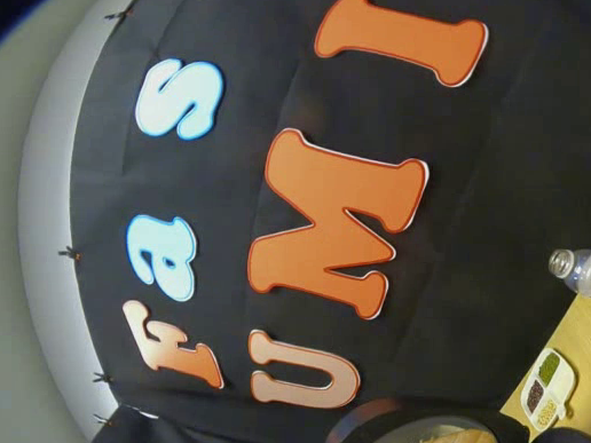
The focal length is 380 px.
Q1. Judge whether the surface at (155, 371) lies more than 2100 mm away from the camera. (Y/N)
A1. N

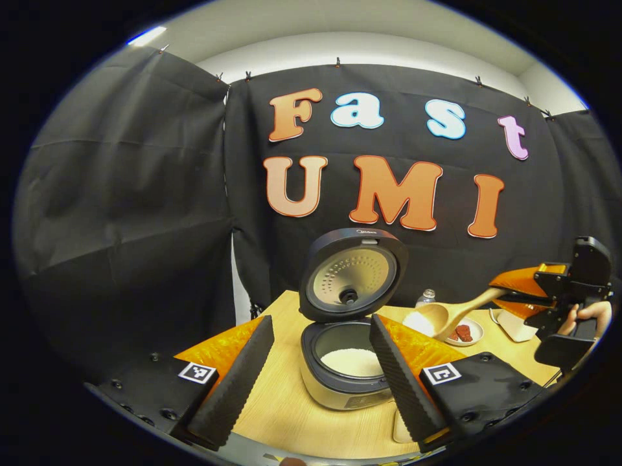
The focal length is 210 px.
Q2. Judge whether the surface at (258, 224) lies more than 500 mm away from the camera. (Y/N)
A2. Y

